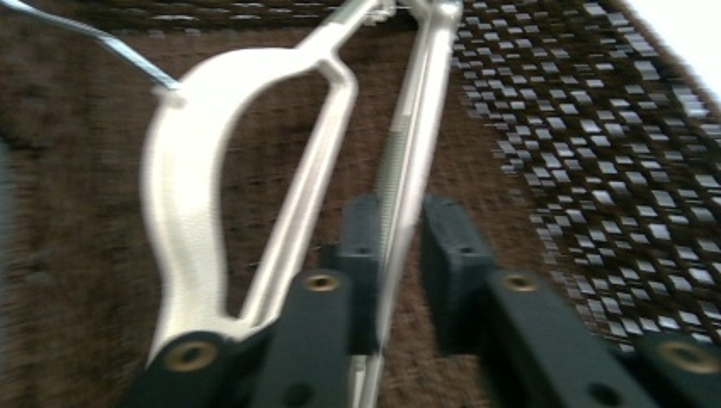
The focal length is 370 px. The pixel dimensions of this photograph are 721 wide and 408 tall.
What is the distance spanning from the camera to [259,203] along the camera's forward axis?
0.722 feet

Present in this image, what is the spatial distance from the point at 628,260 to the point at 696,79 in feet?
0.311

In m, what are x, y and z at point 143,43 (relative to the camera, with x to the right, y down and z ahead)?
(-0.146, -0.108, 0.246)

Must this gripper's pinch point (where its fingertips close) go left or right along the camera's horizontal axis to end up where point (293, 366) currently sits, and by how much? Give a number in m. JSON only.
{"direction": "left", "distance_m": 0.019}

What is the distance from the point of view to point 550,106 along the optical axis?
0.226m

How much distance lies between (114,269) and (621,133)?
0.266 meters

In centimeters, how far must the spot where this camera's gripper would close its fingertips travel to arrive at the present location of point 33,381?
12.2

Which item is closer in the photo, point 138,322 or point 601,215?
point 138,322

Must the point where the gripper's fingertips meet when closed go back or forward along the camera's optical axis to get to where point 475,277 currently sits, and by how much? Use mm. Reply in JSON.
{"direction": "back", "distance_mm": 39}

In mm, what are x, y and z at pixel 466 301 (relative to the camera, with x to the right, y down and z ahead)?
(22, 20, 76)

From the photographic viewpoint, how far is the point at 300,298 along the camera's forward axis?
6.7 cm

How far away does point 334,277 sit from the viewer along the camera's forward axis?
73 millimetres

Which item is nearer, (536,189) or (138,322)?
(138,322)

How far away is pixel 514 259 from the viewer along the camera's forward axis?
0.779ft

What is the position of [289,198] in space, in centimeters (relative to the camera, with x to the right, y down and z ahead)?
(-4.3, -0.4, 22.3)

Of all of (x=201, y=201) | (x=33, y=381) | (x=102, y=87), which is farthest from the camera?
(x=102, y=87)

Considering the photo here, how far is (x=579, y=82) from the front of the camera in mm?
205

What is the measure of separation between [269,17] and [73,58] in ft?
0.433

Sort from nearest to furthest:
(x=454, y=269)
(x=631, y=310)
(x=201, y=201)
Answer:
(x=454, y=269), (x=201, y=201), (x=631, y=310)

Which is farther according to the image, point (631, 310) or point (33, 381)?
point (631, 310)

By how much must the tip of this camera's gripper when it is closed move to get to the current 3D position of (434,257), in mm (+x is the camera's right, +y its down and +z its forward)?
(8, 5, -28)

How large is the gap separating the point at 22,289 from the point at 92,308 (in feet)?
0.157

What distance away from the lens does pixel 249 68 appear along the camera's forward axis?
0.172 meters

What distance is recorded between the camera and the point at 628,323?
0.207 m

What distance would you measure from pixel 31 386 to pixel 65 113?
11.8cm

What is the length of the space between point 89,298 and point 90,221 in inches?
1.47

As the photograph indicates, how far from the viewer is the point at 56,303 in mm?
134
